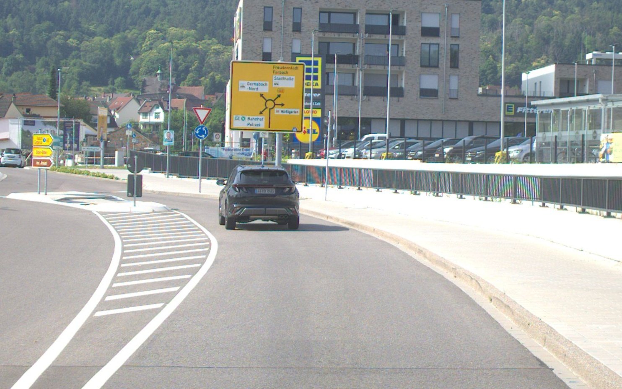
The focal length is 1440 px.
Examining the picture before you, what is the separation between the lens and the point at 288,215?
35808 mm

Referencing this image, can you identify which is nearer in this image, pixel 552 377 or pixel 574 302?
pixel 552 377

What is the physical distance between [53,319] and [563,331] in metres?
5.04

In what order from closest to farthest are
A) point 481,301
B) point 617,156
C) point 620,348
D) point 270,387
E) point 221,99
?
point 270,387 → point 620,348 → point 481,301 → point 617,156 → point 221,99

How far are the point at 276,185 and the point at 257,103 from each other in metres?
24.5

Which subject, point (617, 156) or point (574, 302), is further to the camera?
point (617, 156)

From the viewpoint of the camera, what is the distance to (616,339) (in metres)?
12.2

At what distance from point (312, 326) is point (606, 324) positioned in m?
2.79

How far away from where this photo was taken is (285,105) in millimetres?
59782

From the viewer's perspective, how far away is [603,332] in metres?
12.6

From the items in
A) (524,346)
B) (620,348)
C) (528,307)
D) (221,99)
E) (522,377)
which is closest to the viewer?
(522,377)

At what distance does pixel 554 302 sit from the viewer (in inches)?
607

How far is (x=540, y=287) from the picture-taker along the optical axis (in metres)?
17.2

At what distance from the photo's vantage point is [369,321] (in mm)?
14460

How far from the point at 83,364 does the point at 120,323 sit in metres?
3.04

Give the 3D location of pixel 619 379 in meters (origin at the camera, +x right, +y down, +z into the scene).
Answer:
(2.13, 1.27, 9.91)

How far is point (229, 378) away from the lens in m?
10.5

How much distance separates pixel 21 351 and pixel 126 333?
147 centimetres

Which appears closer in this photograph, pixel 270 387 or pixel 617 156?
pixel 270 387

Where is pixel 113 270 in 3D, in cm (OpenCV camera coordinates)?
(-289, 110, 2105)

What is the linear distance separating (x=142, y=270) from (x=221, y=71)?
4075cm

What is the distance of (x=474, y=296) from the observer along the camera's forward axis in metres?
17.2

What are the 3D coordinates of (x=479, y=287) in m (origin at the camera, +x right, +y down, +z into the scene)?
(2.16, 1.19, 18.47)
